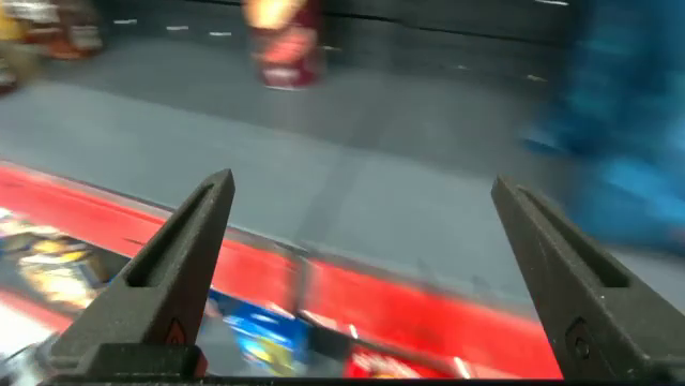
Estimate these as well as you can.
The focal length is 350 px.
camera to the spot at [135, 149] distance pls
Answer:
Around 0.327 m.
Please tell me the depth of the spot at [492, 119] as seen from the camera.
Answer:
I'd estimate 0.366 m.
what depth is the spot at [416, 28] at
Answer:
Close to 0.414 m.
